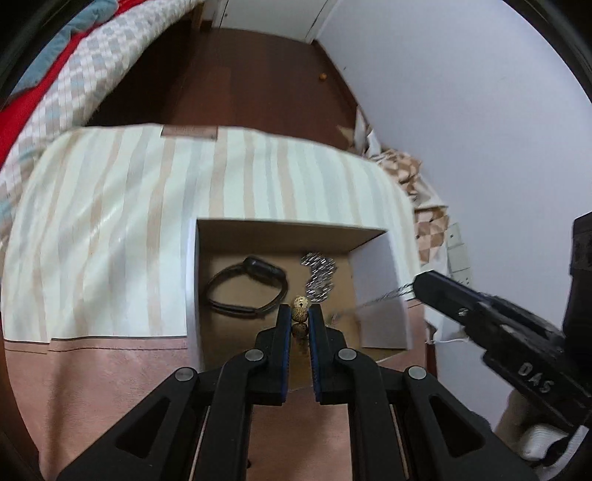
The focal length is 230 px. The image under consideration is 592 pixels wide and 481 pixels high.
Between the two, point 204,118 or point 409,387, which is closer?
point 409,387

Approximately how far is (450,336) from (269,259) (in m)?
0.853

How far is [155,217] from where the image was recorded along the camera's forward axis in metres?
0.188

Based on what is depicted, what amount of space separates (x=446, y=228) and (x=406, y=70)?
80.9cm

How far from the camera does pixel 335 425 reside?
196 mm

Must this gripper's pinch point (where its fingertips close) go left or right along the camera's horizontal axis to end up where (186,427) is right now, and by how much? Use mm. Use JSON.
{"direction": "left", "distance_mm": 34}

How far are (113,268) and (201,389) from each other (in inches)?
6.48

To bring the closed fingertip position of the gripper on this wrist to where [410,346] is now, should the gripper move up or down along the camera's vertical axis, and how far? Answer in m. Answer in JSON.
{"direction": "down", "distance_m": 0.053}

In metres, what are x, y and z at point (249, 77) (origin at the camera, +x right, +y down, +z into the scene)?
(-0.268, -0.963, 0.974)

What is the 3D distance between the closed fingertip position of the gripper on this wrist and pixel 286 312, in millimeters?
18

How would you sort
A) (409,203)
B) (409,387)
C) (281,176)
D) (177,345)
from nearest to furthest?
(409,387)
(177,345)
(281,176)
(409,203)

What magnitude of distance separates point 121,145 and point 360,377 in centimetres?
31.9

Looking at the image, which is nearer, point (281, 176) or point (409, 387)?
point (409, 387)

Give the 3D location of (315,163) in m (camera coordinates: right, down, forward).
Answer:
(0.024, -0.120, 0.295)

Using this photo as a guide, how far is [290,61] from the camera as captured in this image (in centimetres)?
119.6

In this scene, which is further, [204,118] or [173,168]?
[204,118]

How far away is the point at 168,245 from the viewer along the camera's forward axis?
7.48 inches

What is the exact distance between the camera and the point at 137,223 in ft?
0.584

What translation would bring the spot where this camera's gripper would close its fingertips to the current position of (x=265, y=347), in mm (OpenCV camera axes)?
(-14, 6, -41)

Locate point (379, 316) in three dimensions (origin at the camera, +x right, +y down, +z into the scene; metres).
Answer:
(0.084, 0.067, 0.216)

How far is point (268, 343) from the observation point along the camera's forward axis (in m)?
0.092

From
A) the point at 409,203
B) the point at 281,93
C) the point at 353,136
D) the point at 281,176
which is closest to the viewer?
the point at 281,176

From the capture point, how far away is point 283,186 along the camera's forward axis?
0.263 metres

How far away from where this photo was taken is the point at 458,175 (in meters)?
0.658

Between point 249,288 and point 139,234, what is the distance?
0.121 m

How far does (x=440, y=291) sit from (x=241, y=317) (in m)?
0.165

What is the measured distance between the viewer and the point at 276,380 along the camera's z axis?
0.071 metres
